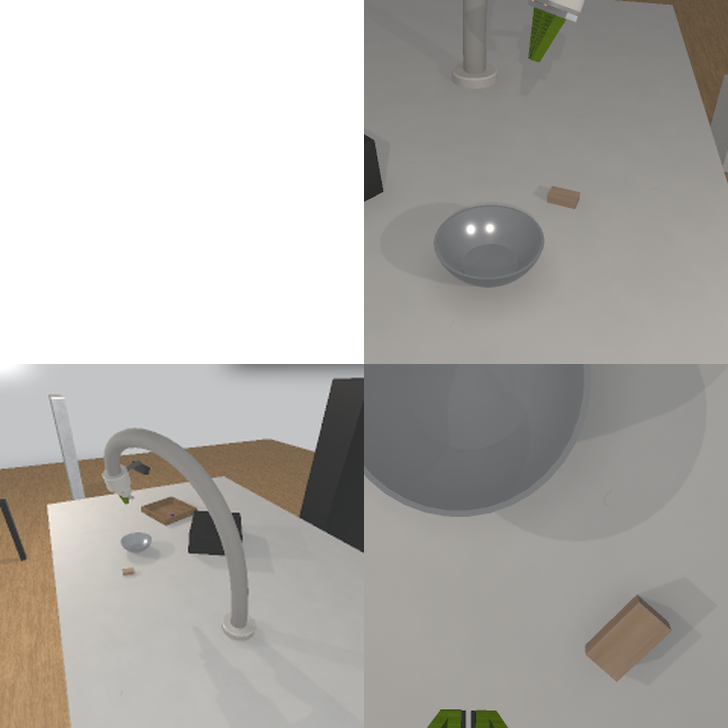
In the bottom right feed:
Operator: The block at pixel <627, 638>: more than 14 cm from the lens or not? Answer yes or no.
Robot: Yes
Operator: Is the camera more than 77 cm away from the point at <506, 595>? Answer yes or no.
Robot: No
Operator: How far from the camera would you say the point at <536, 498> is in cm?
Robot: 32.5
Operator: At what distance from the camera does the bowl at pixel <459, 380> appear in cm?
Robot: 30.9
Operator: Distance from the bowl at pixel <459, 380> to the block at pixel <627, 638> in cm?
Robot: 15.8
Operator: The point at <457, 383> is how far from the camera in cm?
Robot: 30.9
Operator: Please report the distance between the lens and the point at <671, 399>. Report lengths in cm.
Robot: 31.0
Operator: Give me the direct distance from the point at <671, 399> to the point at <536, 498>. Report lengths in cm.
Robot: 8.2
